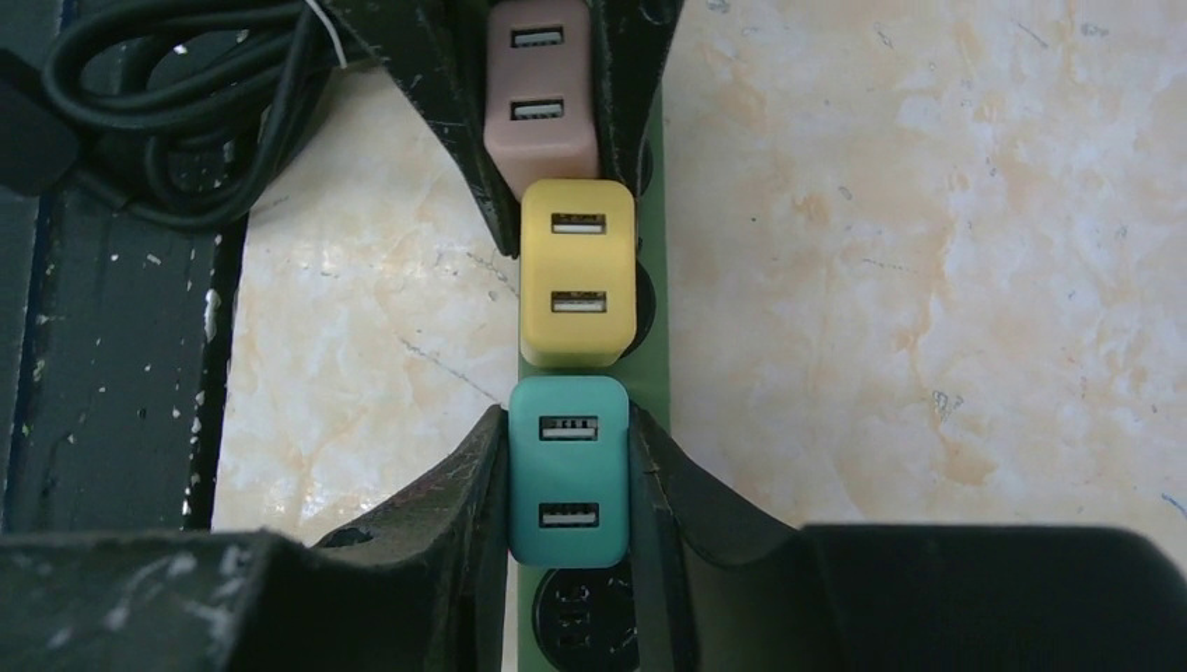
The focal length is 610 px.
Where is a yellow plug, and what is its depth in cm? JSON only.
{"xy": [578, 210], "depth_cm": 13.6}
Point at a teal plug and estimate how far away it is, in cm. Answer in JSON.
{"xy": [570, 409], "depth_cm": 12.6}
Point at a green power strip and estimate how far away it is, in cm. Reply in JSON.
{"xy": [640, 370], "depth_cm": 17.2}
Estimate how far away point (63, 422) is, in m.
0.216
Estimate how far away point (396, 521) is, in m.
0.081
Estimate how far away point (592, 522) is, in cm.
12.6
